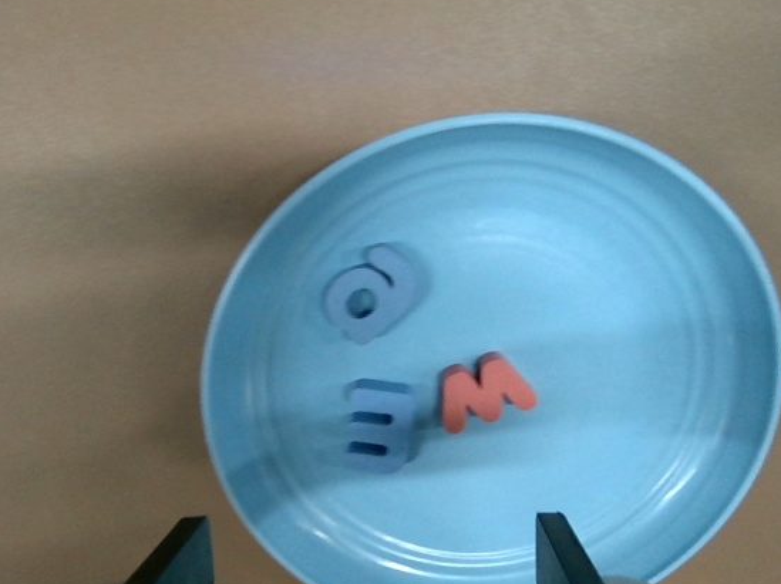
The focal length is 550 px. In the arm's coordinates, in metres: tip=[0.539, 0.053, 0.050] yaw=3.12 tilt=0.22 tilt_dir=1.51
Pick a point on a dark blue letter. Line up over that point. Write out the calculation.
Dark blue letter: at (377, 425)
Going straight down, the gripper lands at: (382, 441)
Offset right in the picture ≈ -0.001 m
Offset up in the picture ≈ 0.007 m
Picture right, in the arm's axes = (cos(yaw), sin(yaw)) = (cos(3.12), sin(3.12)) = (-1.000, 0.022)
Picture up, in the arm's axes = (-sin(yaw), cos(yaw)) = (-0.022, -1.000)
Move = offset right × picture right + offset up × picture up = -0.001 × (-1.000, 0.022) + 0.007 × (-0.022, -1.000) = (0.001, -0.007) m
Goal = tip + move = (0.539, 0.053) + (0.001, -0.007) = (0.540, 0.046) m
Distance to move = √(0.001² + (-0.007)²) = 0.007 m
Lined up before the move (within 0.02 m)? 0.007 < 0.02, so yes
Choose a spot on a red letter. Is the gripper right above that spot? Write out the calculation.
Red letter: at (482, 391)
Going straight down, the gripper lands at: (382, 441)
Offset right in the picture ≈ 0.038 m
Offset up in the picture ≈ 0.021 m
Picture right, in the arm's axes = (cos(yaw), sin(yaw)) = (cos(3.12), sin(3.12)) = (-1.000, 0.022)
Picture up, in the arm's axes = (-sin(yaw), cos(yaw)) = (-0.022, -1.000)
Move = offset right × picture right + offset up × picture up = 0.038 × (-1.000, 0.022) + 0.021 × (-0.022, -1.000) = (-0.038, -0.020) m
Goal = tip + move = (0.539, 0.053) + (-0.038, -0.020) = (0.501, 0.033) m
Distance to move = √((-0.038)² + (-0.020)²) = 0.043 m
Lined up (within 0.02 m)? 0.043 ≥ 0.02, so no
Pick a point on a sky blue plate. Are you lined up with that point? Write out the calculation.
Sky blue plate: at (663, 262)
Going straight down, the gripper lands at: (382, 441)
Offset right in the picture ≈ 0.098 m
Offset up in the picture ≈ 0.068 m
Picture right, in the arm's axes = (cos(yaw), sin(yaw)) = (cos(3.12), sin(3.12)) = (-1.000, 0.022)
Picture up, in the arm's axes = (-sin(yaw), cos(yaw)) = (-0.022, -1.000)
Move = offset right × picture right + offset up × picture up = 0.098 × (-1.000, 0.022) + 0.068 × (-0.022, -1.000) = (-0.099, -0.066) m
Goal = tip + move = (0.539, 0.053) + (-0.099, -0.066) = (0.440, -0.013) m
Distance to move = √((-0.099)² + (-0.066)²) = 0.119 m
Lined up (within 0.02 m)? 0.119 ≥ 0.02, so no
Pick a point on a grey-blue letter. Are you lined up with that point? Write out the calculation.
Grey-blue letter: at (366, 296)
Going straight down, the gripper lands at: (382, 441)
Offset right in the picture ≈ -0.004 m
Offset up in the picture ≈ 0.056 m
Picture right, in the arm's axes = (cos(yaw), sin(yaw)) = (cos(3.12), sin(3.12)) = (-1.000, 0.022)
Picture up, in the arm's axes = (-sin(yaw), cos(yaw)) = (-0.022, -1.000)
Move = offset right × picture right + offset up × picture up = -0.004 × (-1.000, 0.022) + 0.056 × (-0.022, -1.000) = (0.003, -0.056) m
Goal = tip + move = (0.539, 0.053) + (0.003, -0.056) = (0.542, -0.003) m
Distance to move = √(0.003² + (-0.056)²) = 0.056 m
Lined up (within 0.02 m)? 0.056 ≥ 0.02, so no
